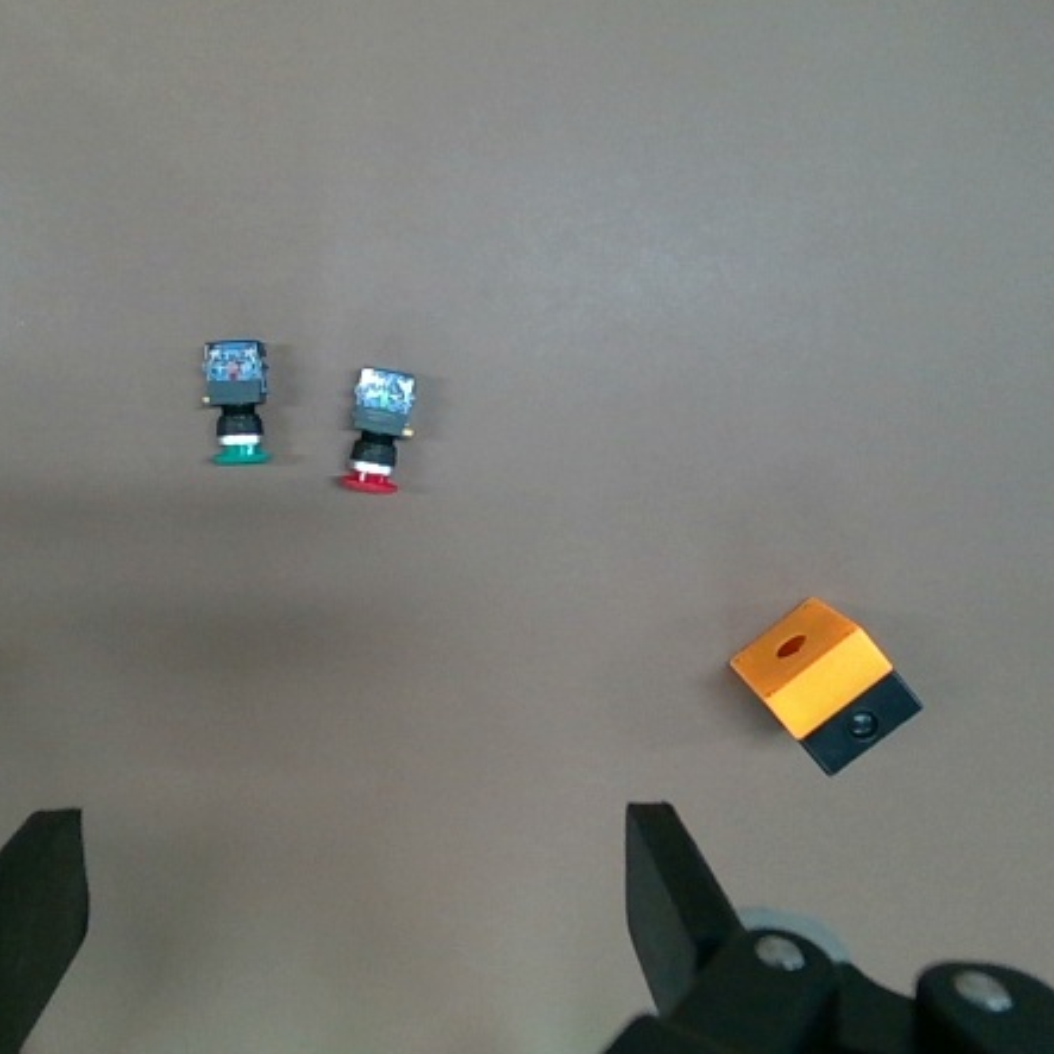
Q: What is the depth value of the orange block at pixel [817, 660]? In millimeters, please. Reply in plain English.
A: The distance from the camera to the orange block at pixel [817, 660] is 544 mm.
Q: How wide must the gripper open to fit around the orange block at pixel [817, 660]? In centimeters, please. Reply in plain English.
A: The orange block at pixel [817, 660] measures 7 cm across.
